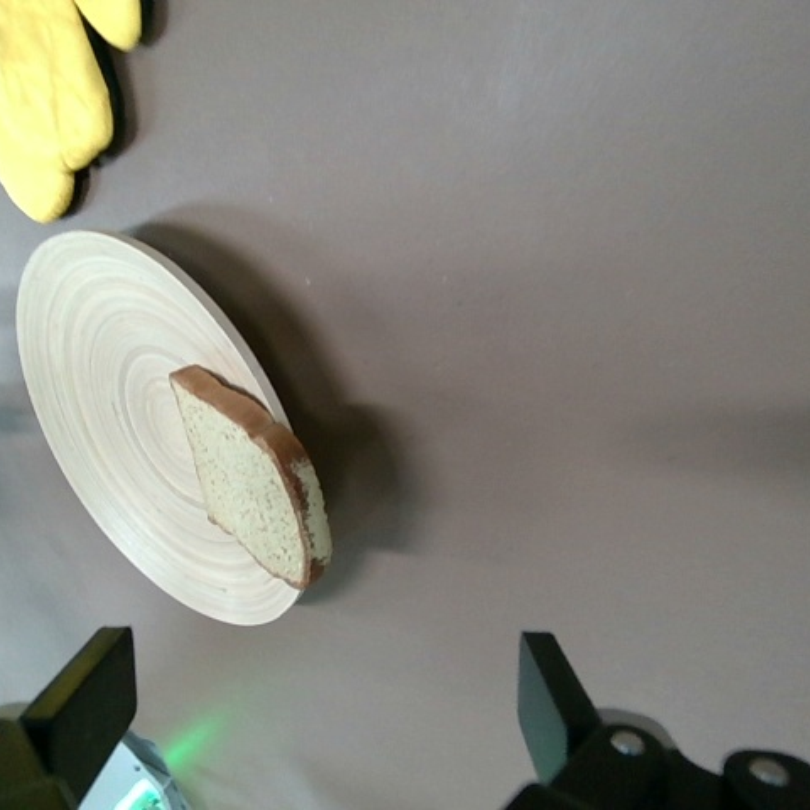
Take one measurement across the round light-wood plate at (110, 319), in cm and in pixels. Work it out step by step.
Real span ≈ 28.6 cm
Opposite edges: (62, 234), (270, 620)
Apparent span = √((270 − 62)² + (620 − 234)²) = 438 px
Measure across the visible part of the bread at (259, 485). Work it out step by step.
Real span ≈ 11.5 cm
Opposite edges: (232, 387), (286, 581)
Apparent span = √((286 − 232)² + (581 − 387)²) = 201 px
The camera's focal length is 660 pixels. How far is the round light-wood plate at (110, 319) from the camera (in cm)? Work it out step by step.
Distance = focal length × real span / apparent span = 660 × 28.6 / 438 = 43.1 cm
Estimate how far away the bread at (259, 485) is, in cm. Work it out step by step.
Distance = focal length × real span / apparent span = 660 × 11.5 / 201 = 37.8 cm
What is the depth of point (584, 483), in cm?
30.7
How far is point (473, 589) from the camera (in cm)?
38.0
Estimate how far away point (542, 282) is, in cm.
28.0
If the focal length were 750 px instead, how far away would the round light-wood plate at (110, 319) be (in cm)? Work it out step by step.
Distance = focal length × real span / apparent span = 750 × 28.6 / 438 = 49.0 cm
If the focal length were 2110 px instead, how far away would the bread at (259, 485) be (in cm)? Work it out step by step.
Distance = focal length × real span / apparent span = 2110 × 11.5 / 201 = 120.7 cm
